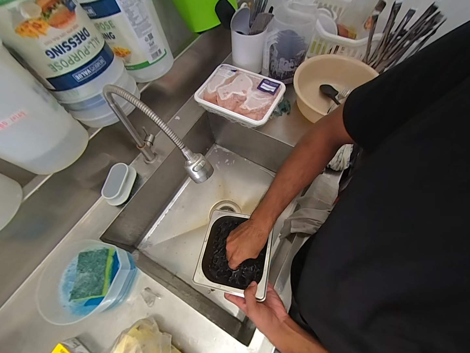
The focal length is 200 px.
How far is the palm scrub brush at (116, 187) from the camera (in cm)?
55.8
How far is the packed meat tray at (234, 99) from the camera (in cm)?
68.1
